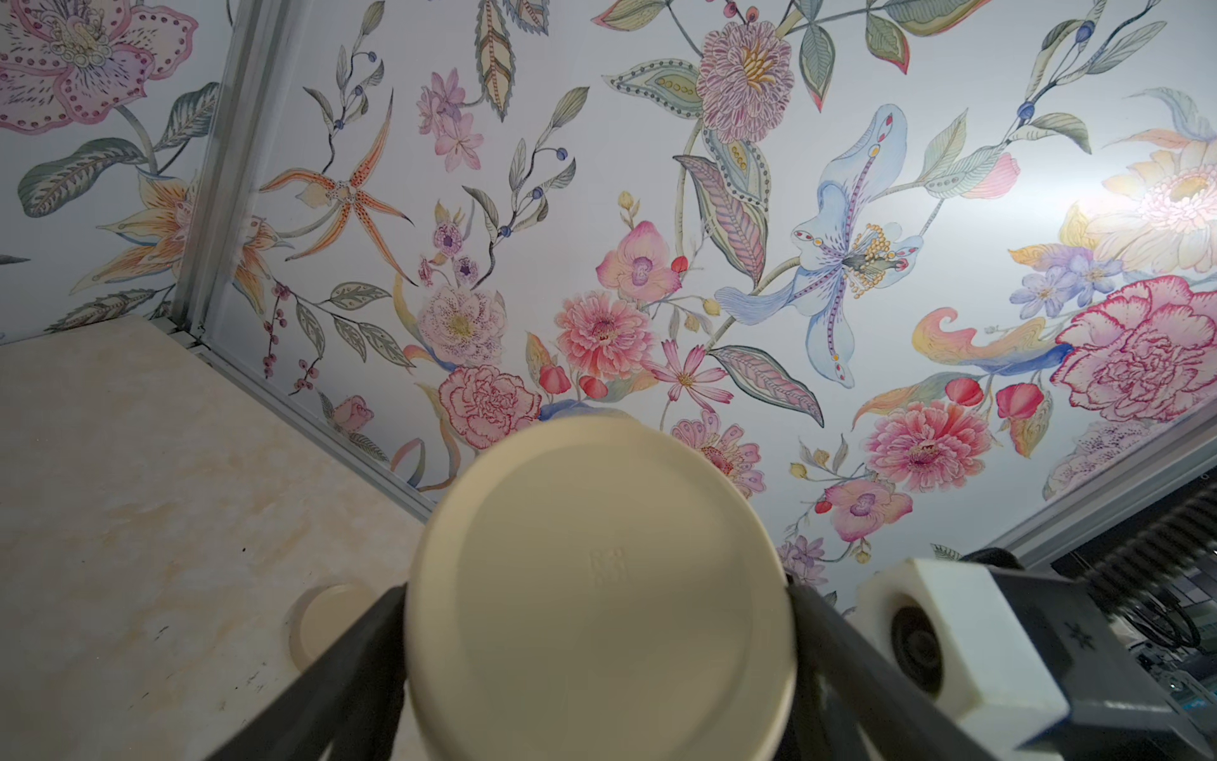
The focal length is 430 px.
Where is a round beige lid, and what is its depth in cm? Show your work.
Location: (602, 627)
Edge pixels: (409, 588), (783, 588)
Span in the image = 783 - 409 = 374 px
True span ≈ 7.3 cm
Depth = focal length · true span / span in the image = 430 · 7.3 / 374 = 8.4 cm
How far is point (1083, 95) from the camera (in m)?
0.38
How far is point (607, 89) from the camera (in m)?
0.44
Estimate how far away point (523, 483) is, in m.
0.09
